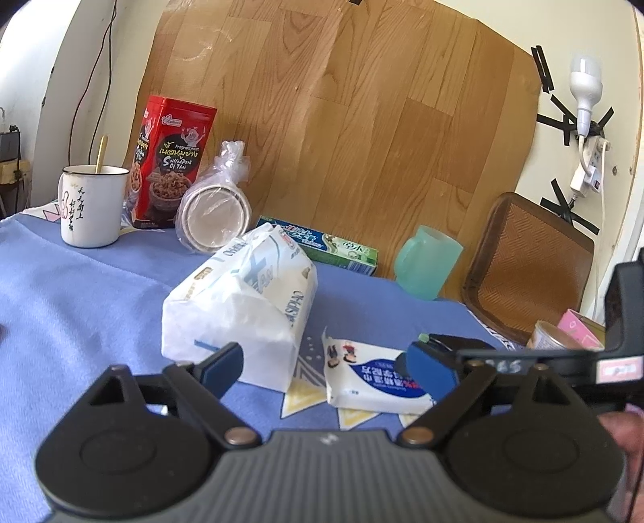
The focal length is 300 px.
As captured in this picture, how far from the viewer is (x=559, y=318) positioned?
54.3 cm

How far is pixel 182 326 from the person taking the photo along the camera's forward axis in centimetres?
16.0

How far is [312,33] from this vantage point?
1.281ft

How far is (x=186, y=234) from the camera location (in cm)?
33.5

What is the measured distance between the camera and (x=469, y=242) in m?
0.528

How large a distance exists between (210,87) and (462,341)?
554 mm

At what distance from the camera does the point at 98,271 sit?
223 mm

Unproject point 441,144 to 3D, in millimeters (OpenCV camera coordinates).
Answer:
(196, -232, 464)

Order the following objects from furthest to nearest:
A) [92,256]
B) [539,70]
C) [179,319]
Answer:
[539,70]
[92,256]
[179,319]

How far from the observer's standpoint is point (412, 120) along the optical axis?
451mm

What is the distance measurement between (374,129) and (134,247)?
0.408 meters

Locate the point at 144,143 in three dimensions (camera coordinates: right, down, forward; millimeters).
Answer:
(-256, -184, 325)

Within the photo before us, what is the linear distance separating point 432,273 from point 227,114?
43.9 centimetres

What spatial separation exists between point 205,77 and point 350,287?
17.62 inches

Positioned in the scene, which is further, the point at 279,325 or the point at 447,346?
the point at 447,346

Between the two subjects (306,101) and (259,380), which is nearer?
(259,380)

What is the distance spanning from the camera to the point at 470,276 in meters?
0.521

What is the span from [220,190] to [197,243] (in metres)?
0.072

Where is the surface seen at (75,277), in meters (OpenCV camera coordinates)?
(-0.229, 0.001, 0.197)

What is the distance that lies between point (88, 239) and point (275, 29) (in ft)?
1.470

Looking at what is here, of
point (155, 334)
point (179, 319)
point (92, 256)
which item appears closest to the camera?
point (179, 319)

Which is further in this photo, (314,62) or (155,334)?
(314,62)

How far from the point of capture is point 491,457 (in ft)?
0.148
